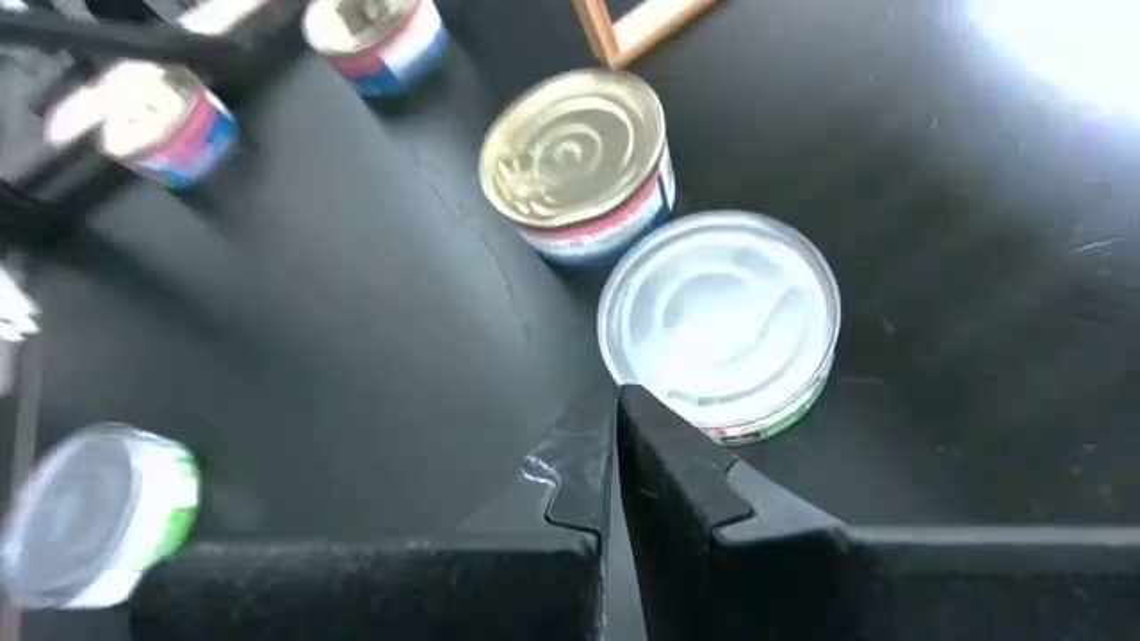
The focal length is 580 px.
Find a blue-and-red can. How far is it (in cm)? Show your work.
Position in the image: (378, 36)
Edges: (312, 48), (446, 48)
Size in the image = 446 - 312 = 134 px
Physical size ~ 8.8 cm
Depth = focal length * physical size / size in the image = 580 * 8.8 / 134 = 38.1 cm
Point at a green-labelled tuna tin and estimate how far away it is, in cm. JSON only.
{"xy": [104, 508], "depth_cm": 27.8}
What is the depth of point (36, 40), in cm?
40.2
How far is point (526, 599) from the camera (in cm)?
3.4
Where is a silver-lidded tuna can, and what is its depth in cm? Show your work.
Position in the image: (576, 168)
Edges: (513, 221), (660, 103)
Size in the image = sqrt((660 - 513)**2 + (221 - 103)**2) = 189 px
Physical size ~ 8.2 cm
Depth = focal length * physical size / size in the image = 580 * 8.2 / 189 = 25.2 cm
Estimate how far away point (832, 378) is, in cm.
22.2
